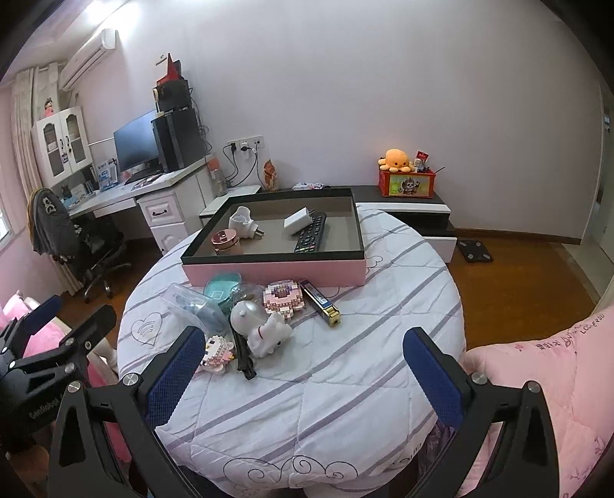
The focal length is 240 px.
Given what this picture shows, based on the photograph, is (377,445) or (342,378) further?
(342,378)

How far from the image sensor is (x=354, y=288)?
32.6 cm

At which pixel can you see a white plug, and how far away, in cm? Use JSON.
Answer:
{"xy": [242, 220], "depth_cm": 45.5}

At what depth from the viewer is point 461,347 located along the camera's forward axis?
0.754 ft

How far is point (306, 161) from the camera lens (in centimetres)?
143.9

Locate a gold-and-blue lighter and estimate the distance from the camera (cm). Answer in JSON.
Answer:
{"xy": [320, 302], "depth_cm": 29.1}

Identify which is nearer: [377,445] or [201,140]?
[377,445]

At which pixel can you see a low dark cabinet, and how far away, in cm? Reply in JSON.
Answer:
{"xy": [406, 199], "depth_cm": 125.1}

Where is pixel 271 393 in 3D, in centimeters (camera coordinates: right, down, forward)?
(-3.2, 13.5, 21.6)

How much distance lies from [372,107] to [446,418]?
1536mm

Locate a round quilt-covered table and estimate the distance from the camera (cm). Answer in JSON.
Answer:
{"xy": [345, 383], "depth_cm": 21.5}

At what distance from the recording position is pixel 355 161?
139.8 centimetres

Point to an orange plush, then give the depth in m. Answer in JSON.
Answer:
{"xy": [396, 159], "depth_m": 1.167}

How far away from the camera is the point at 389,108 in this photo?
1.148m

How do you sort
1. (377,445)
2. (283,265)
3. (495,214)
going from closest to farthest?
(377,445) → (283,265) → (495,214)

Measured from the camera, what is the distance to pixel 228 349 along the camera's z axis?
0.251 metres

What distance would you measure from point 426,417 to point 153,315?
1.293ft

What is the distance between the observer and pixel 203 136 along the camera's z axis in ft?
4.521

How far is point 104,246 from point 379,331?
206.2cm

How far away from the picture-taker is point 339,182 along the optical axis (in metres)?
1.500

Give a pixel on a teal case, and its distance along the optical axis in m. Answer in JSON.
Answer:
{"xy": [220, 287], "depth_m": 0.316}

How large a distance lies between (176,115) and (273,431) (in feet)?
4.949

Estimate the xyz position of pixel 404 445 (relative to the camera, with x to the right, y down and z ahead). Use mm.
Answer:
(96, 172, 157)
